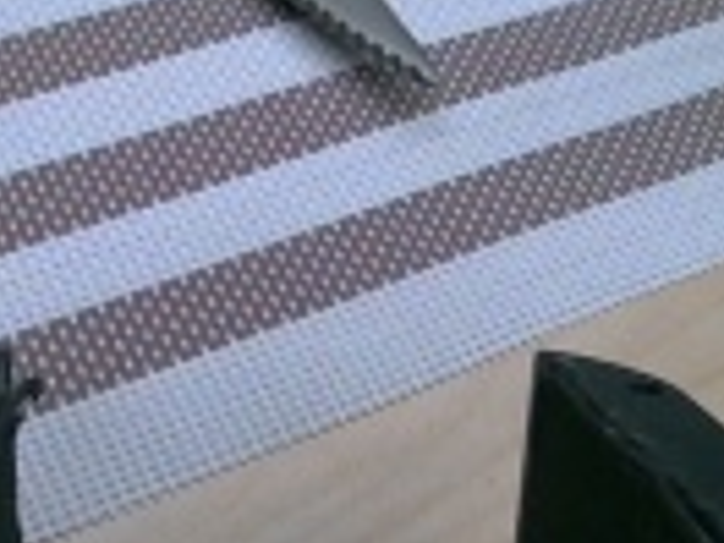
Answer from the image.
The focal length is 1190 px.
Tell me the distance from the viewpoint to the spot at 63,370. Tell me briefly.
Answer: The spot at 63,370 has a depth from the camera of 14.2 cm.
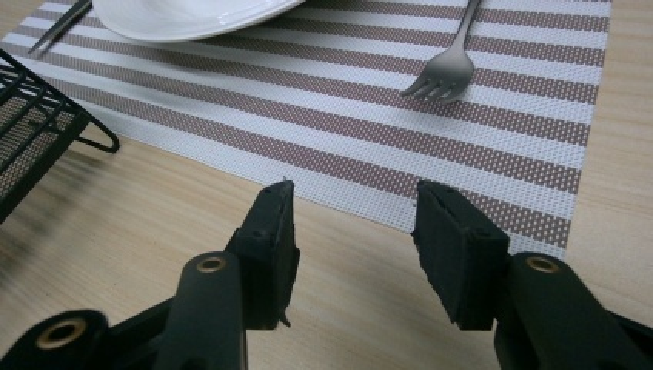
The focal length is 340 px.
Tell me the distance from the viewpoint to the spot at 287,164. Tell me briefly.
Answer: The spot at 287,164 has a depth from the camera of 16.4 cm.
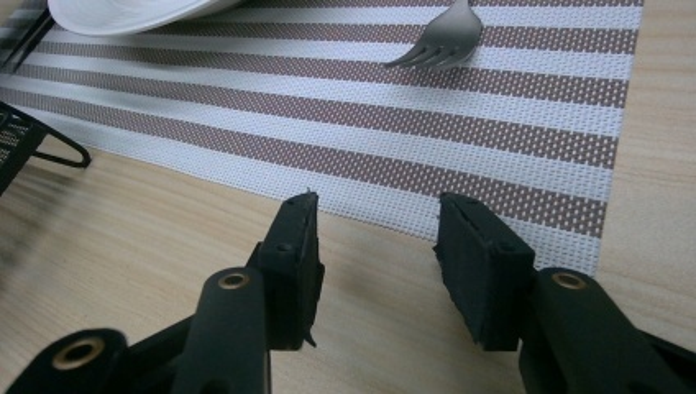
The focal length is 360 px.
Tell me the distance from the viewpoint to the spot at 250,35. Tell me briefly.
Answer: The spot at 250,35 has a depth from the camera of 19.1 cm.
